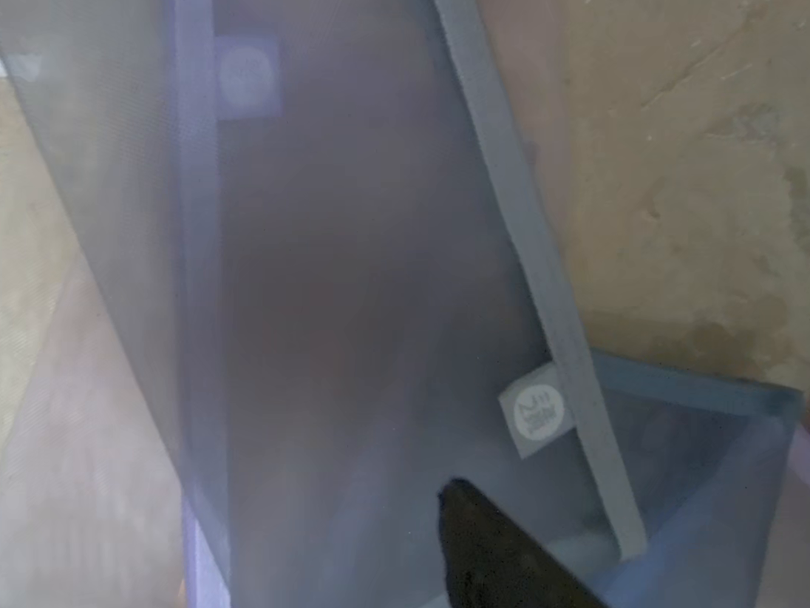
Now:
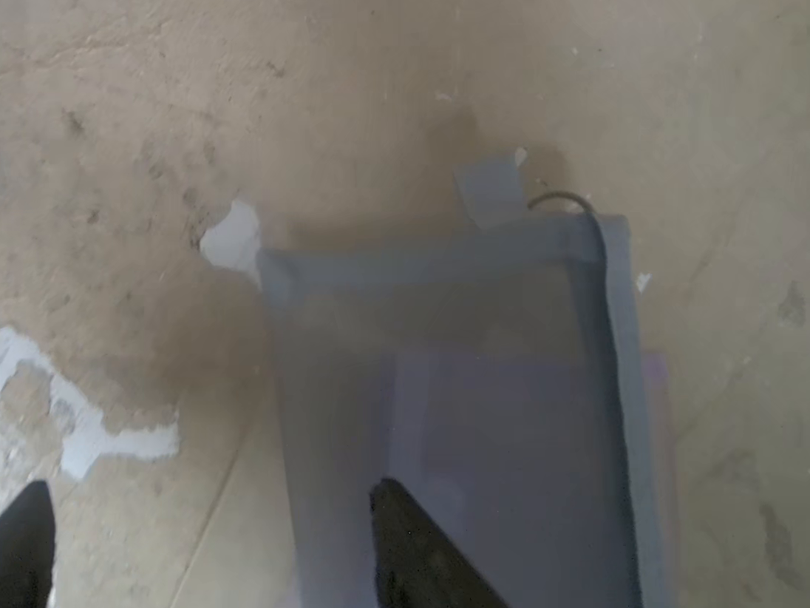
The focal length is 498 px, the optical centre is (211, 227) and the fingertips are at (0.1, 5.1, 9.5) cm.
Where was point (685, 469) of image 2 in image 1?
[671, 124]
